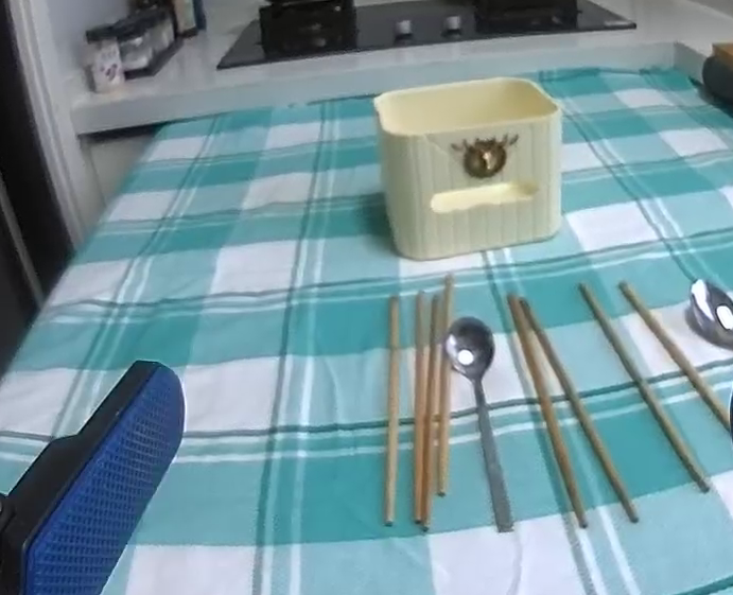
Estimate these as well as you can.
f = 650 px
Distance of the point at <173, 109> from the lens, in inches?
38.9 in
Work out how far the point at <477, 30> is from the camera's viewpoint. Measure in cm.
107.7 cm
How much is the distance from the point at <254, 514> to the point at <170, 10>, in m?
1.159 m
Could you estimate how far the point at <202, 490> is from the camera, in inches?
15.9 in
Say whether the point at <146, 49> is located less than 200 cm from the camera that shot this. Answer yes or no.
yes
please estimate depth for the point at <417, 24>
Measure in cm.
115.3 cm
